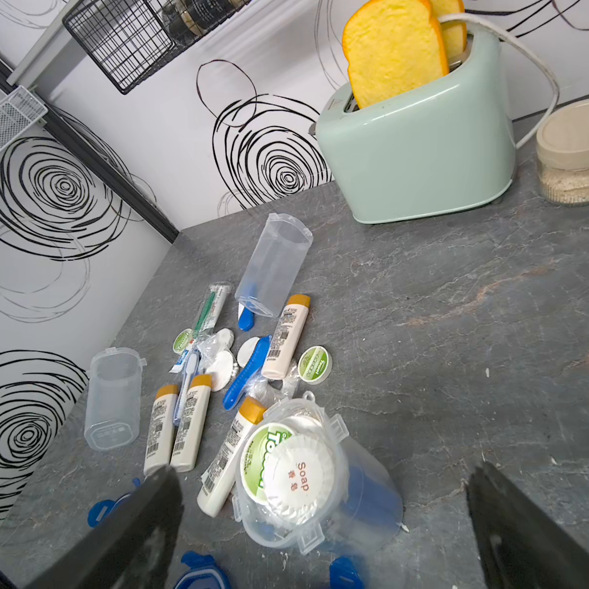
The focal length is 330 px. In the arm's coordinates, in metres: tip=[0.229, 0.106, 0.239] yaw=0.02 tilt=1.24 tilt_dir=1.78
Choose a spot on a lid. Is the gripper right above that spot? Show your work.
Lid: pixel (576, 131)
Going straight down, the gripper lands at: (476, 563)
Gap right in the picture ~ 0.197 m
Gap up in the picture ~ 0.312 m
Picture right, in the arm's axes = (cos(yaw), sin(yaw)) = (cos(0.02), sin(0.02)) = (1.000, 0.020)
Picture up, in the arm's axes = (-sin(yaw), cos(yaw)) = (-0.020, 1.000)
Move = gap right * picture right + gap up * picture up = 0.197 * (1.000, 0.020) + 0.312 * (-0.020, 1.000) = (0.191, 0.316) m
New position = tip + move = (0.229, 0.106) + (0.191, 0.316) = (0.420, 0.422) m
Length of the move = sqrt(0.191**2 + 0.316**2) = 0.369 m
Lined up (within 0.02 m)? 0.369 >= 0.02, so no
